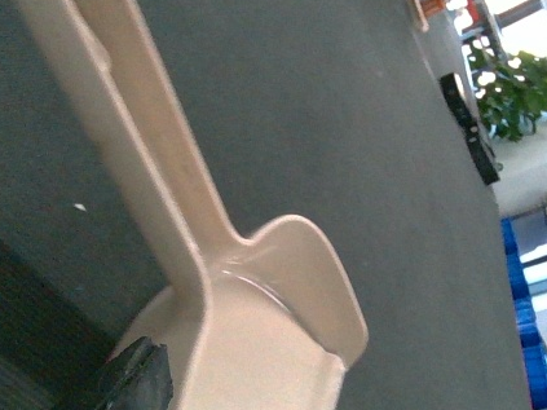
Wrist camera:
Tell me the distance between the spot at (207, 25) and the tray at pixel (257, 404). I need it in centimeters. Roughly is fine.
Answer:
27
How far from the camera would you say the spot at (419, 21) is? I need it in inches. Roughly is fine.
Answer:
49
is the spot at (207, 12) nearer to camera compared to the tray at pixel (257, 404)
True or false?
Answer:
False
